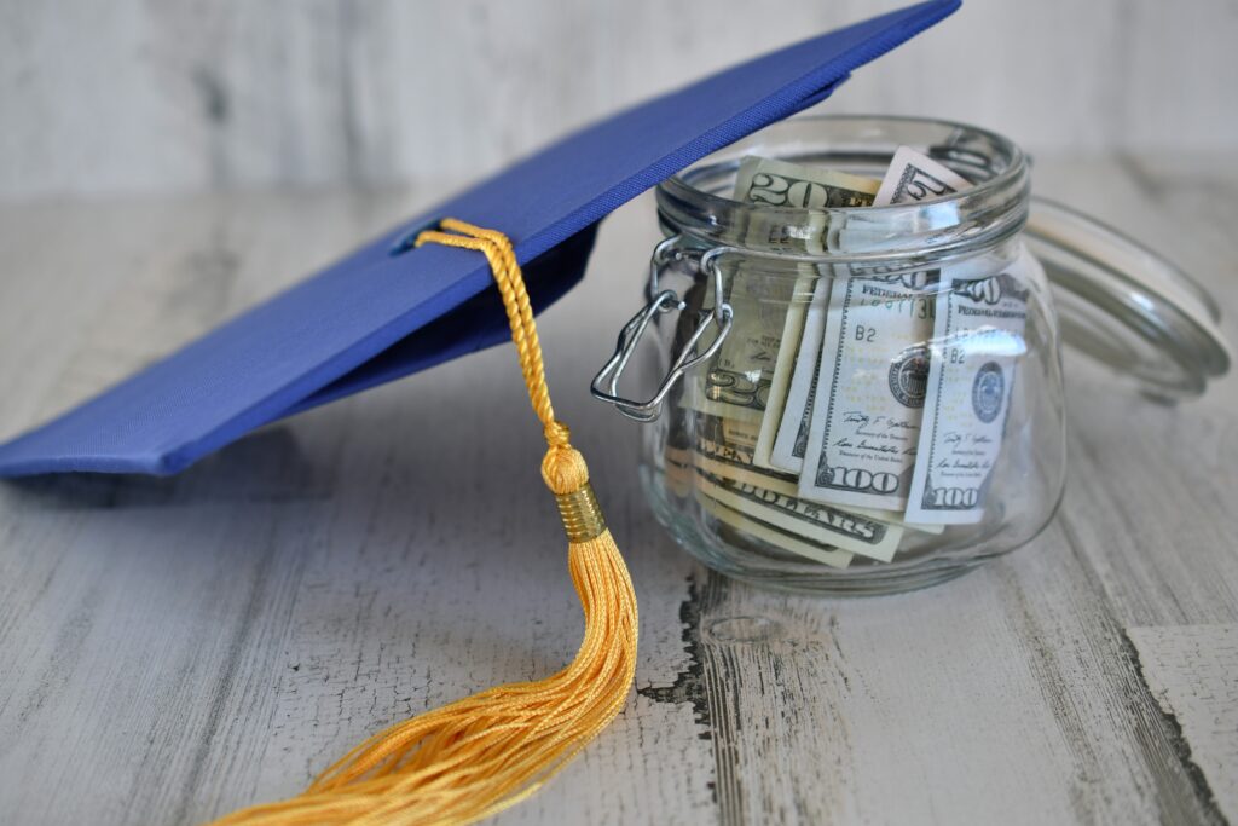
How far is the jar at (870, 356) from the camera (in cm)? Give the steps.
Opposite edges: (597, 371), (1228, 371)
Actual size ≈ 16.5 cm
Size in pixels = 1228 - 597 = 631 px
Focal length ≈ 2060 px
Depth = focal length × actual size / size in pixels = 2060 × 16.5 / 631 = 53.9 cm
